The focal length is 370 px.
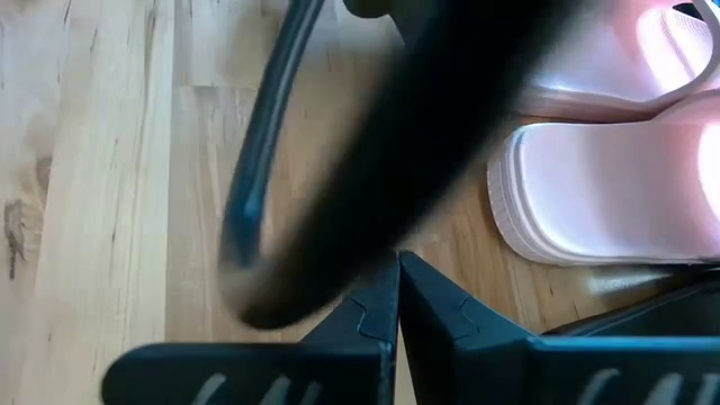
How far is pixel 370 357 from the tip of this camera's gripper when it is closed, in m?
0.07

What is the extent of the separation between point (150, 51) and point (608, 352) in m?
0.21

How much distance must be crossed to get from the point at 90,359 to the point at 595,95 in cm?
28.2

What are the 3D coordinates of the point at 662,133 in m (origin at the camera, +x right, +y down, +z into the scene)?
(0.181, -0.044, 0.221)

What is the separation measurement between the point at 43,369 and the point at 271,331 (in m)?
0.08

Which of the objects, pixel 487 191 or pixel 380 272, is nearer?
pixel 380 272

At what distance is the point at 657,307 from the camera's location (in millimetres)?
179

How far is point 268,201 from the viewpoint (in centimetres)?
17.0

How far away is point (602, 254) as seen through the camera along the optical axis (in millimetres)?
186

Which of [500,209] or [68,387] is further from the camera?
[500,209]

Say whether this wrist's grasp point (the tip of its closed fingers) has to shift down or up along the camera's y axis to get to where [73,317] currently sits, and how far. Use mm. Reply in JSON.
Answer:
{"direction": "down", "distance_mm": 24}

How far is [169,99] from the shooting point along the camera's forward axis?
17.3 centimetres

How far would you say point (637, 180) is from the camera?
208 millimetres

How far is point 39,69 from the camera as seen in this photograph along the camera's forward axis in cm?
16.0

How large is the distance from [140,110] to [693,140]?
1.019 ft

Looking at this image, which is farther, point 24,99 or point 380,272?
point 24,99

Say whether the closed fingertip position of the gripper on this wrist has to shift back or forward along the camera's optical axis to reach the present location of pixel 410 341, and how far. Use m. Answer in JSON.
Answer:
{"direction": "back", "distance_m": 0.022}

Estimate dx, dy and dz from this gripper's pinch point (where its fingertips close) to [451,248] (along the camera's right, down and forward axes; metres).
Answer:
(0.034, 0.004, 0.081)

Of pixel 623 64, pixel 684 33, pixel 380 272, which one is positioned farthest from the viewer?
pixel 684 33

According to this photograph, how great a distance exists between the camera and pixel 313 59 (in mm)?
204

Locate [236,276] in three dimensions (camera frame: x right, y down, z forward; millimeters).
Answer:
(-56, 30, 156)

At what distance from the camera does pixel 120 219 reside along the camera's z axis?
15.0 centimetres

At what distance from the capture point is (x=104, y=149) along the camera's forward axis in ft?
0.51

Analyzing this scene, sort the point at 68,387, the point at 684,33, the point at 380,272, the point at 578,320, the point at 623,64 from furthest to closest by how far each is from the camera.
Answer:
the point at 684,33 > the point at 623,64 > the point at 578,320 > the point at 68,387 > the point at 380,272

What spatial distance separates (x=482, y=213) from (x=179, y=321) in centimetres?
15.6

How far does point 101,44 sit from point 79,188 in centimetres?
7.4

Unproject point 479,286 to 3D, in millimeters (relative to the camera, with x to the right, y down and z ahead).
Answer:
(58, 42, 188)
